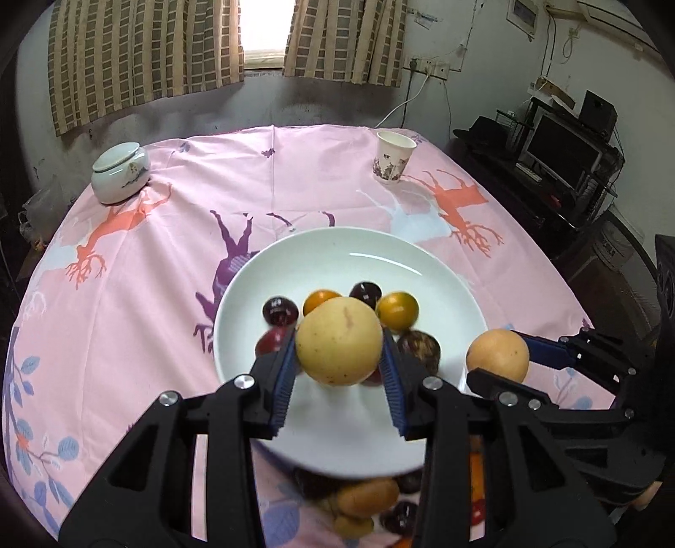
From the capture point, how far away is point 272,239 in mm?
317

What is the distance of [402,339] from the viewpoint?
21.7 cm

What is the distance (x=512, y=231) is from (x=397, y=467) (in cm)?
42.1

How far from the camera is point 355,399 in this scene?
19.9cm

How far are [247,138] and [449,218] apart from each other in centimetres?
46.6

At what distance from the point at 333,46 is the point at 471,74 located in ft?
2.569

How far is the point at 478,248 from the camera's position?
1.159 feet

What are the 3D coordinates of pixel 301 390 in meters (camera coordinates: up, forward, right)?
(-0.103, 0.199, -0.030)

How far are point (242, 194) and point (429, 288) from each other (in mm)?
311

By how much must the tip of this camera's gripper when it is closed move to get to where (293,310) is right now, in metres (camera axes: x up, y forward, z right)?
(-0.003, 0.097, -0.039)

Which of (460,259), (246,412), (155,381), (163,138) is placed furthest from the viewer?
(163,138)

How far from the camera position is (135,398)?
0.165 meters

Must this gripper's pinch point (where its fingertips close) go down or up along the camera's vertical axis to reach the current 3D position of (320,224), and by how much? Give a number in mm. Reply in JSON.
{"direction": "up", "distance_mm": 93}

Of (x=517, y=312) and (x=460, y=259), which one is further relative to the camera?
(x=460, y=259)

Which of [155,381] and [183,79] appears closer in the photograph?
[155,381]

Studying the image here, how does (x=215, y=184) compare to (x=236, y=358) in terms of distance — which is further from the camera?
(x=215, y=184)

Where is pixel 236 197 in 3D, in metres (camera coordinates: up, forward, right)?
(0.110, 0.378, -0.159)

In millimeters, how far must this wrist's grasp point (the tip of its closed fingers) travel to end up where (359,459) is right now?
110

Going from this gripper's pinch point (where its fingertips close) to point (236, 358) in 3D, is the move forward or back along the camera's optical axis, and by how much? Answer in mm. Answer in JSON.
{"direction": "forward", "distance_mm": 65}

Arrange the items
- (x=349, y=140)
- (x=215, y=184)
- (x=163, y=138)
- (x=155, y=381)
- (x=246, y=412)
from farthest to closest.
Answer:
(x=163, y=138), (x=349, y=140), (x=215, y=184), (x=155, y=381), (x=246, y=412)

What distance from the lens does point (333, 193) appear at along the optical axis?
410 millimetres

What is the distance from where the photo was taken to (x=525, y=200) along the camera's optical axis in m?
0.835

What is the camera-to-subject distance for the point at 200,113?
82.0cm

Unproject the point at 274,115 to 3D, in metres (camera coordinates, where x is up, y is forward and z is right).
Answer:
(0.641, 0.937, -0.265)

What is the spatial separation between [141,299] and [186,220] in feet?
0.472

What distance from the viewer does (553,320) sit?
0.267 m

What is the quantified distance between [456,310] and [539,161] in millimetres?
1430
